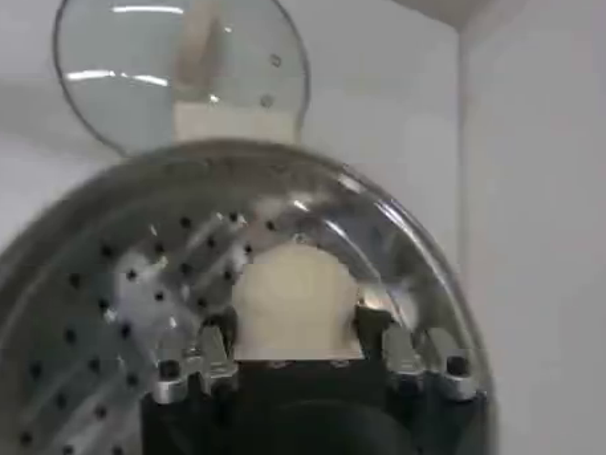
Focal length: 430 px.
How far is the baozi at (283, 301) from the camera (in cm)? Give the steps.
Physical size: about 6.0 cm
Edge pixels: (232, 301), (357, 301)
Size in the image = 357 - 232 = 125 px
Depth = focal length * physical size / size in the image = 430 * 6.0 / 125 = 20.6 cm
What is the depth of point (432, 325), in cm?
28.2
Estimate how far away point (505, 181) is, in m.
0.523
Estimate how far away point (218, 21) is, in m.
0.525
